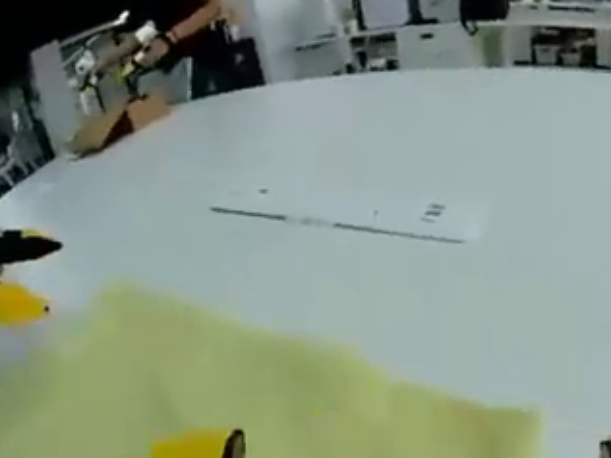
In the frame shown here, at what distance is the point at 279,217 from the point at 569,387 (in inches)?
11.64

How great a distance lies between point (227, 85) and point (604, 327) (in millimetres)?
1675

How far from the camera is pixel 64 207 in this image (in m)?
0.726

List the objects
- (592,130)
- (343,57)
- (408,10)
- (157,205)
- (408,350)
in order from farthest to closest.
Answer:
(343,57)
(408,10)
(157,205)
(592,130)
(408,350)

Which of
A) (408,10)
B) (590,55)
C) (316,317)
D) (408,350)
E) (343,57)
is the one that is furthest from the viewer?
(590,55)

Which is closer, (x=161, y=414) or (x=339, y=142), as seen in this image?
(x=161, y=414)

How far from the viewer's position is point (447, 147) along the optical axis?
433 millimetres

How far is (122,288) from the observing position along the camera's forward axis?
0.370 m

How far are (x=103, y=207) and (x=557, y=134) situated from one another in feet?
2.199

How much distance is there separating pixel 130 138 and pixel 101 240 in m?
0.731

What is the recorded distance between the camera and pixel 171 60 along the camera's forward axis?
1.390 meters

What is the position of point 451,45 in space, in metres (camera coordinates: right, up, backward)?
(0.692, 0.954, -1.841)

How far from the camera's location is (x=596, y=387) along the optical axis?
5.84 inches

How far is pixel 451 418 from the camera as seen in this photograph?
16.5 centimetres

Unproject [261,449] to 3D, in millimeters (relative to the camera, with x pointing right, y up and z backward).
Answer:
(-27, -107, -181)

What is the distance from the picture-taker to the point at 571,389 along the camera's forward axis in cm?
15.4

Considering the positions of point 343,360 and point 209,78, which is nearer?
point 343,360

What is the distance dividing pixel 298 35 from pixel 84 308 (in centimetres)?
252.6

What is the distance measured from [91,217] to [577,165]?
0.670 meters

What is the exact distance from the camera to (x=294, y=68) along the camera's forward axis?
263.9 cm

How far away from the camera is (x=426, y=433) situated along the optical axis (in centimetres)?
16.3

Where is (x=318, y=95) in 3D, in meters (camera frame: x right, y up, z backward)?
(0.017, 0.283, -0.842)

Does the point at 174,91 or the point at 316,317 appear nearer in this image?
the point at 316,317
